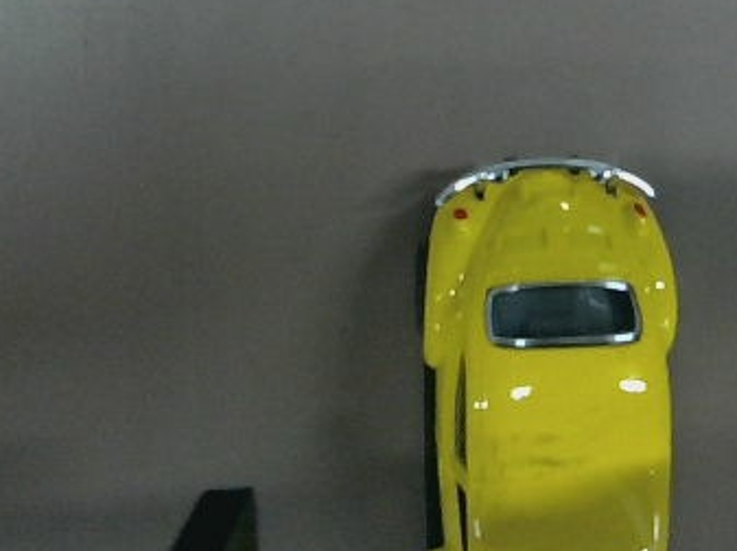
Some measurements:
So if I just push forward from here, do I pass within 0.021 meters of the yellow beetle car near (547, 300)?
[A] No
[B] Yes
[A]
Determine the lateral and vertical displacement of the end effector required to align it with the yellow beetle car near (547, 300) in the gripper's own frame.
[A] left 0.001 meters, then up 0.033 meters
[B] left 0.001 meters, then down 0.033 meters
[A]
